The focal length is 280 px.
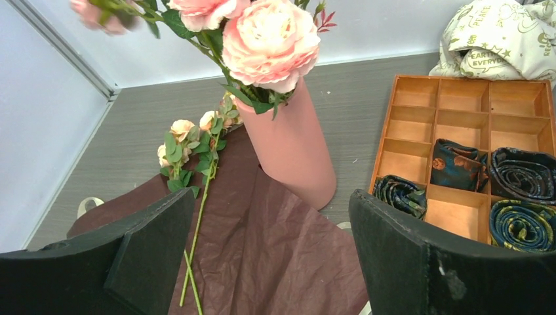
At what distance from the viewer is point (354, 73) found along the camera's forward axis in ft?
2.336

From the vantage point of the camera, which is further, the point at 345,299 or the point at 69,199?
the point at 69,199

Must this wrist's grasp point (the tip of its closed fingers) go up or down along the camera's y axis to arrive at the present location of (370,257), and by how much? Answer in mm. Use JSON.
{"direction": "down", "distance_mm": 22}

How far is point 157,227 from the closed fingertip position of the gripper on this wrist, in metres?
0.060

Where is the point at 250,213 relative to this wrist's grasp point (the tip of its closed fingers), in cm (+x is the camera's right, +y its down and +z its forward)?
(-3.6, 6.7, 31.0)

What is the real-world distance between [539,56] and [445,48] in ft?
0.485

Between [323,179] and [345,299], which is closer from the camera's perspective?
[345,299]

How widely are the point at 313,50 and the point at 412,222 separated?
168 millimetres

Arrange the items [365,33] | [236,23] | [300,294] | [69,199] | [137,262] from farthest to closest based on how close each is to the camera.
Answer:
[69,199] > [365,33] > [300,294] > [236,23] > [137,262]

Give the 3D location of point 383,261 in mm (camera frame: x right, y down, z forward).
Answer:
(40, 37, 104)

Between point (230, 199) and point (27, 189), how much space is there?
613 mm

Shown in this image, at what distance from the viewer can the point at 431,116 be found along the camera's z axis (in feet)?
1.834

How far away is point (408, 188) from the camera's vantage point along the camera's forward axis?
0.440 meters

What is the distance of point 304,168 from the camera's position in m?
0.419

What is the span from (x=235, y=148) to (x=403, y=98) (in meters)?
0.393

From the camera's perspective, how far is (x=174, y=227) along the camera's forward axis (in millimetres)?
121

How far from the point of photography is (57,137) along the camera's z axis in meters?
0.849

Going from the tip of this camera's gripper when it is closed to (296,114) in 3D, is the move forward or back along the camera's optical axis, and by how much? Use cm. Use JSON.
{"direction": "forward", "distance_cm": 19.7}

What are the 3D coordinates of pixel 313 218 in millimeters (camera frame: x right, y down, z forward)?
(56, 82, 406)

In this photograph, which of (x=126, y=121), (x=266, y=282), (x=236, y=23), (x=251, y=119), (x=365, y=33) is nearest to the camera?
(x=236, y=23)

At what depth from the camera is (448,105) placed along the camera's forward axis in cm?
57.8

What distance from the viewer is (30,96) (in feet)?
2.561

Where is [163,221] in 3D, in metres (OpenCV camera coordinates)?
(-0.043, 0.024, 0.110)

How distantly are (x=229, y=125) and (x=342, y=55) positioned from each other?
13.85 inches

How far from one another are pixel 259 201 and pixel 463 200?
13.09 inches

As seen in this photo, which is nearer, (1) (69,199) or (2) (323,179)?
(2) (323,179)

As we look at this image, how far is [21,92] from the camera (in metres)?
0.760
